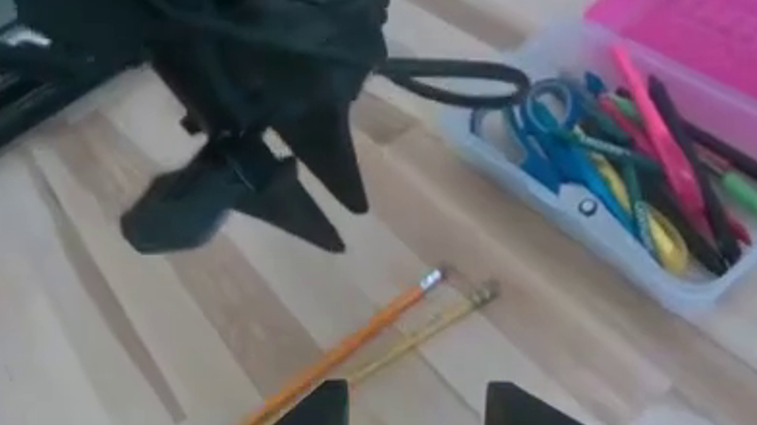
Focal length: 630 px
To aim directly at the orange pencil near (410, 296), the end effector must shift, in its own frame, down.
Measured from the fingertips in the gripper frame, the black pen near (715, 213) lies 195mm right, 24mm down and 256mm forward.
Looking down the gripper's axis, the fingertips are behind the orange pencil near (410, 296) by 276mm.
